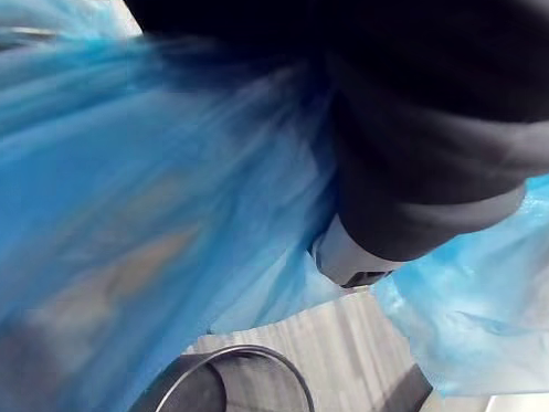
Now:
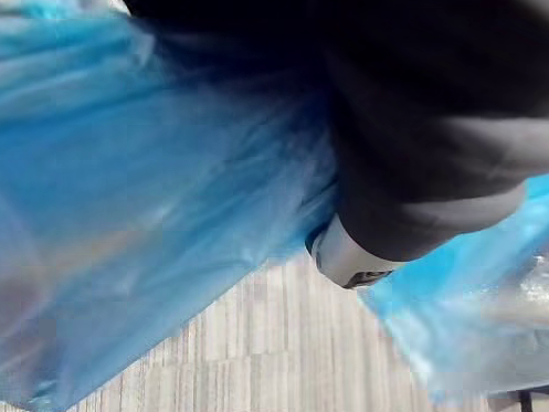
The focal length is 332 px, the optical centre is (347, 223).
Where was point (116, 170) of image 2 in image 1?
out of view
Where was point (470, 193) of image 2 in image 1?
on the gripper
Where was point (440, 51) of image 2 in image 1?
on the gripper
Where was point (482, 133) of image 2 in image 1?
on the gripper
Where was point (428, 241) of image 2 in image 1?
on the gripper
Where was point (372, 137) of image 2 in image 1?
on the gripper
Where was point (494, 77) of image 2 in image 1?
on the gripper
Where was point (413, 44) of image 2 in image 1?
on the gripper
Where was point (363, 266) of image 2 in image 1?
on the gripper
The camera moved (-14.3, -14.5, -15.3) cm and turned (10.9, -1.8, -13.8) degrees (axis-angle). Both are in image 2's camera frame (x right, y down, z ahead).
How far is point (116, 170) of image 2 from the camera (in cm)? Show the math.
Same point in image 1: out of view, so can't triangulate
Depth by eye ≈ 9.1 cm
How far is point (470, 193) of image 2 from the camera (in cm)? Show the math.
Same point in image 1: it moves with the camera, so can't triangulate
Depth by eye ≈ 7.0 cm
